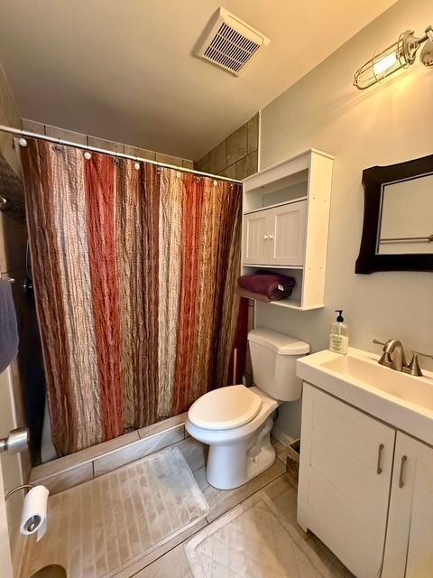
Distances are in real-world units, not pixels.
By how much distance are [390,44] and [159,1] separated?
1019mm

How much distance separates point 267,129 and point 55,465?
2.55 meters

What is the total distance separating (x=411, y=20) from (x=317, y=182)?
0.67m

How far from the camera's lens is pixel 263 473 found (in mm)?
1525

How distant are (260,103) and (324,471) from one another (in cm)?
215

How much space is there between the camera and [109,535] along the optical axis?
3.91ft

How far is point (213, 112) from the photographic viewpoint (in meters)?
1.71

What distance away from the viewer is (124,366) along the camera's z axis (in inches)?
63.1

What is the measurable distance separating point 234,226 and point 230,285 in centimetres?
46

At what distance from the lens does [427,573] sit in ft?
2.44

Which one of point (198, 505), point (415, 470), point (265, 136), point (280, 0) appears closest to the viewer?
point (415, 470)

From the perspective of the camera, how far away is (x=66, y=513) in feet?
4.24

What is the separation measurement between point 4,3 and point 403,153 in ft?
5.93

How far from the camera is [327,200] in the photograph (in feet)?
4.37

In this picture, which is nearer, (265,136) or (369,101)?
(369,101)

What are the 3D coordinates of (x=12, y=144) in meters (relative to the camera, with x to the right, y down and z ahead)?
(-1.14, -0.81, 1.35)

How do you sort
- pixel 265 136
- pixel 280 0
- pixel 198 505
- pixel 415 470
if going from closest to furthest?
1. pixel 415 470
2. pixel 280 0
3. pixel 198 505
4. pixel 265 136

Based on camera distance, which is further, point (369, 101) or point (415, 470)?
point (369, 101)

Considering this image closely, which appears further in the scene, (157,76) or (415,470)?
(157,76)

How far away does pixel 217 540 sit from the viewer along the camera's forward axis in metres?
1.16

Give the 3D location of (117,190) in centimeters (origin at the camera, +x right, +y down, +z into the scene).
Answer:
(-59, -59, 143)

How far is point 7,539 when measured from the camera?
65 centimetres

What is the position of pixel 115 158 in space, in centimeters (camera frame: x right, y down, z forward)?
(-58, -75, 139)
